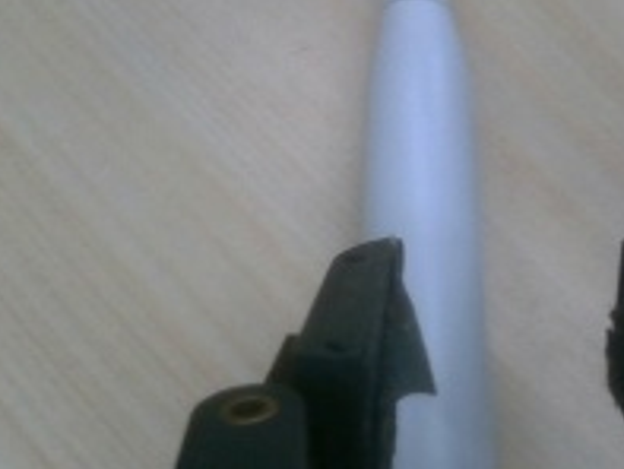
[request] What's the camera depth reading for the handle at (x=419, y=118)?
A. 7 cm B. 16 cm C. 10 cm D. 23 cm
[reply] B
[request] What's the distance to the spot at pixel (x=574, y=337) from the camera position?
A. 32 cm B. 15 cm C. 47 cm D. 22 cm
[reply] B
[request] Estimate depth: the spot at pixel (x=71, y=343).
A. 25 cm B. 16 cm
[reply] B
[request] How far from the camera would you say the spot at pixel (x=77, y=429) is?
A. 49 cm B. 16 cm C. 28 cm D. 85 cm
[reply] B
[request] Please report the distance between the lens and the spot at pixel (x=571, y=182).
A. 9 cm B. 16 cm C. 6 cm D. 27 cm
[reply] B
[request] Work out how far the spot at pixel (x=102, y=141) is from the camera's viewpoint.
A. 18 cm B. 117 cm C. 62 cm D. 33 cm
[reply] A
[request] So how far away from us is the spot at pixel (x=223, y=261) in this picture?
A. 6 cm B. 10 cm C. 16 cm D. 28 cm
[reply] C
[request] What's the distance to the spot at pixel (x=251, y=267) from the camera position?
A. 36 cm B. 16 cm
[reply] B
